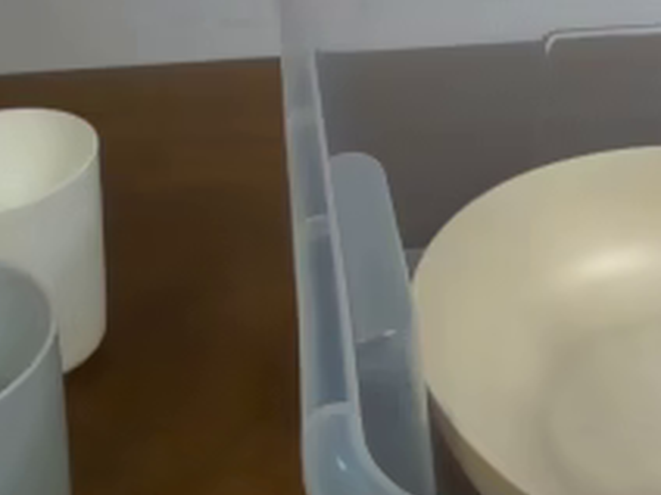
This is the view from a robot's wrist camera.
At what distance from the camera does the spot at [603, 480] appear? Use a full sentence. The picture puts the spot at [603, 480] at a depth of 30 cm.
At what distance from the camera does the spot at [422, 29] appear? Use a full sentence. The picture puts the spot at [422, 29] at a depth of 38 cm.
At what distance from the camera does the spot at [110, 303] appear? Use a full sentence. The picture puts the spot at [110, 303] at a depth of 42 cm.
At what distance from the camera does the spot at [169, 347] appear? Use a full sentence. The picture puts the spot at [169, 347] at a depth of 39 cm.
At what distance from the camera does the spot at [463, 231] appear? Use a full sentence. The picture puts the spot at [463, 231] at a depth of 34 cm.
